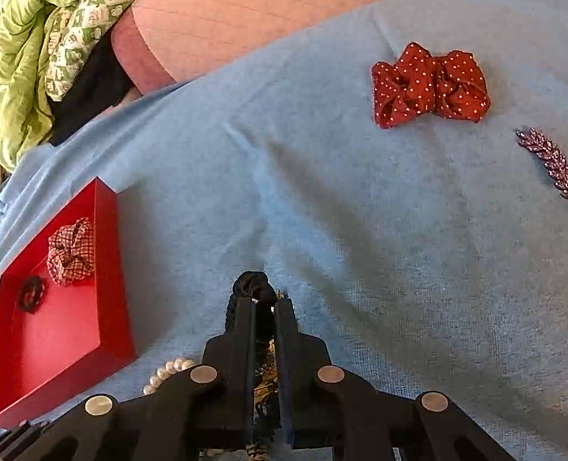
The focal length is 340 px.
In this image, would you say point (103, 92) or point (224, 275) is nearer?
point (224, 275)

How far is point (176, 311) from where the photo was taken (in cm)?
23.6

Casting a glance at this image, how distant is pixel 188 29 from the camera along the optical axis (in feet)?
1.471

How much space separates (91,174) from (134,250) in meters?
0.243

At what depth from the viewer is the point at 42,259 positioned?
38.2 centimetres

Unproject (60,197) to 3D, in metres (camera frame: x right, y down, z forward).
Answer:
(-0.358, -0.052, 0.453)

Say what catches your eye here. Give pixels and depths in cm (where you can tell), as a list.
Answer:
- red dotted scrunchie (430, 85): 19.7 cm
- blue cloth (430, 254): 17.5 cm
- purple hair clip (550, 164)

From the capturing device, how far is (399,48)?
0.935 ft

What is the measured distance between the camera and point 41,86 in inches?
21.54

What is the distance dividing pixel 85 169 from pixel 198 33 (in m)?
0.282

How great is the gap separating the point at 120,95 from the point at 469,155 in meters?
0.641

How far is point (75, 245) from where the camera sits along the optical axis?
0.310 m

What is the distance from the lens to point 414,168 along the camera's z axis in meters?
0.208

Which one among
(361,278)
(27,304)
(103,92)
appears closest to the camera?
(361,278)

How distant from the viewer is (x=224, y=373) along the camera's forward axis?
8.3 centimetres

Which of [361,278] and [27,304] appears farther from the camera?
[27,304]

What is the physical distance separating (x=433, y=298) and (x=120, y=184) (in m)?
0.380

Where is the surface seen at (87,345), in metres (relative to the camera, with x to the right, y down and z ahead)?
(-0.175, 0.106, 0.254)
